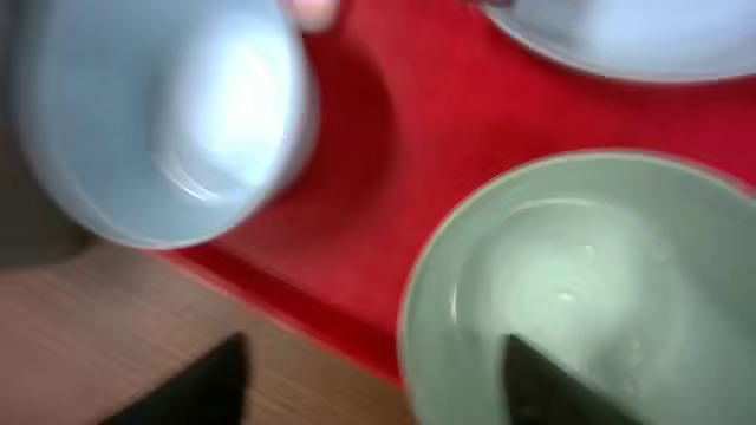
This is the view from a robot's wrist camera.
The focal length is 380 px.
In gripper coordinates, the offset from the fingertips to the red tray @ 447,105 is 3.0 cm to the right, 4.5 cm up and 9.1 cm forward.
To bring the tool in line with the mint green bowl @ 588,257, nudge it right.
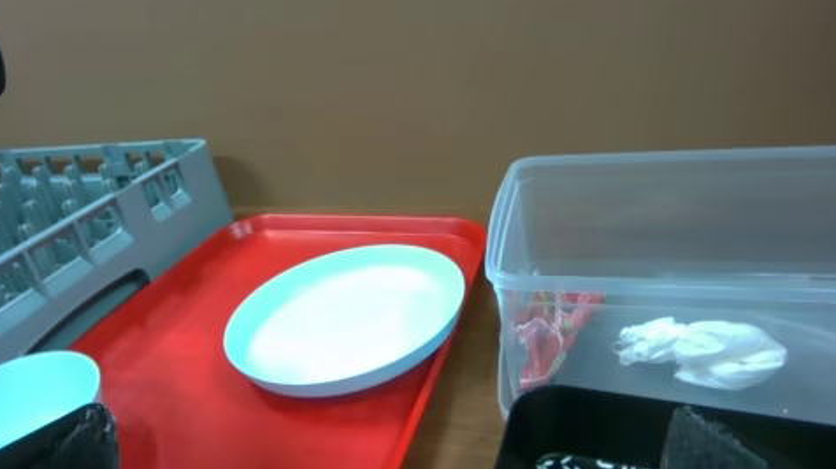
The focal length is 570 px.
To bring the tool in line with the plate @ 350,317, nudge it left.
